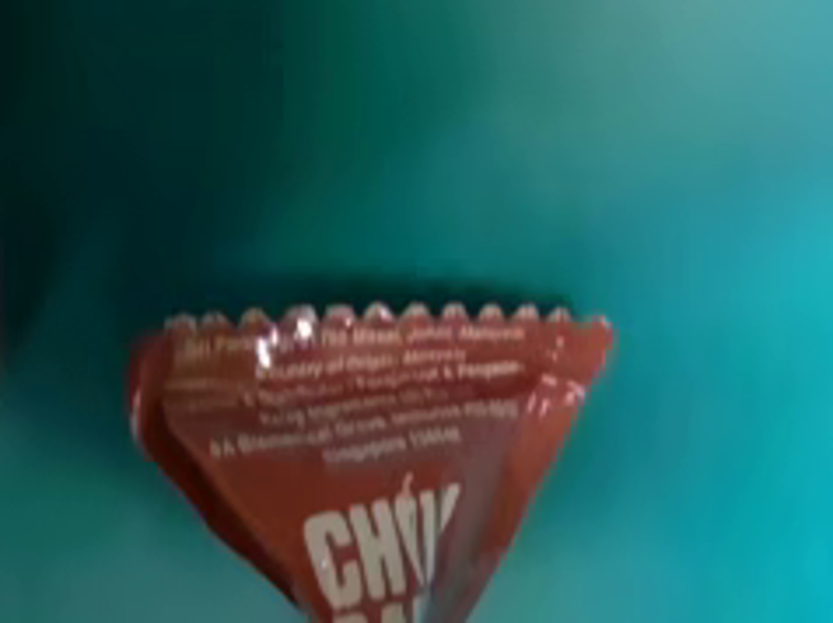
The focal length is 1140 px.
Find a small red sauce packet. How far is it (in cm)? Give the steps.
Pixel: (355, 432)
Edge pixels: (145, 347), (506, 548)
Apparent size = √((506 - 145)² + (548 - 347)²) = 413 px
Physical size ≈ 3.5 cm
Distance from the camera = focal length · physical size / apparent size = 1140 · 3.5 / 413 = 9.7 cm
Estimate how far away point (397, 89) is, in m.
0.095
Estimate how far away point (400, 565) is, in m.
0.093
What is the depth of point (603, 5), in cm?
9.3
